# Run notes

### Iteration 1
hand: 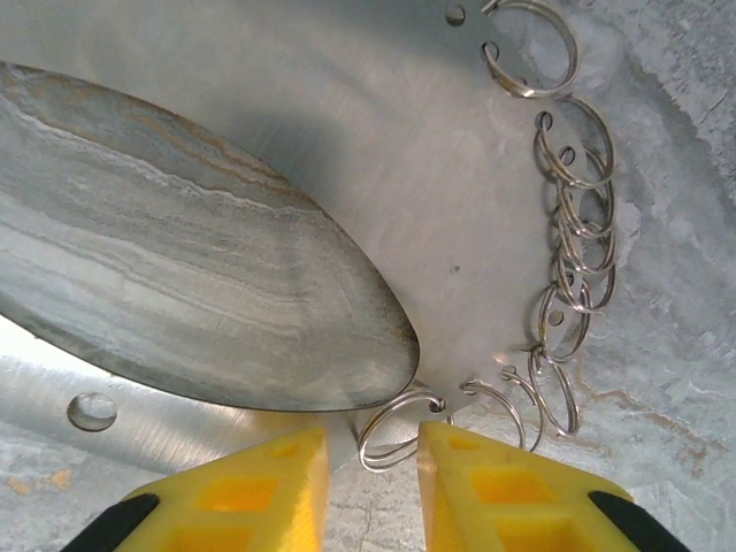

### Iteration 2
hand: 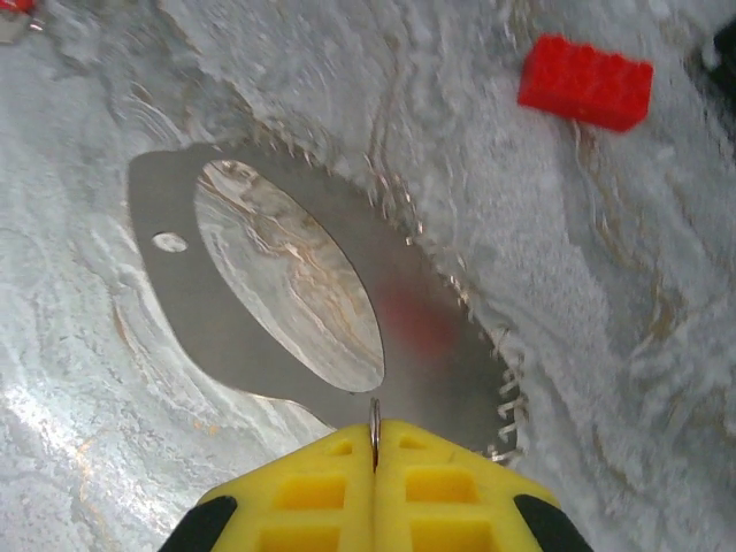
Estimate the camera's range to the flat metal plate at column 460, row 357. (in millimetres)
221

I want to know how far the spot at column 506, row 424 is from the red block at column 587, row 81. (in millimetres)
179

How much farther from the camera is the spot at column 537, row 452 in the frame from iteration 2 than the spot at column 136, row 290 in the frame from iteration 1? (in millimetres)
127

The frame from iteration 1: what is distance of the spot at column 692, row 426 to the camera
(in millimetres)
138

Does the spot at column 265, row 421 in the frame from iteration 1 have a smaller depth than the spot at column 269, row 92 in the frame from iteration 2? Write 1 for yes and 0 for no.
1

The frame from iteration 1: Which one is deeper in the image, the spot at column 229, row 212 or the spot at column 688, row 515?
spot at column 688, row 515

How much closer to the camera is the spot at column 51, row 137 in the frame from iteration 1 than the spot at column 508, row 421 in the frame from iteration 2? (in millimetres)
137

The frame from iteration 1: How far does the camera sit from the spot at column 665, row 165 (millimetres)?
115

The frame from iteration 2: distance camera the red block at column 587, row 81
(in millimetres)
229

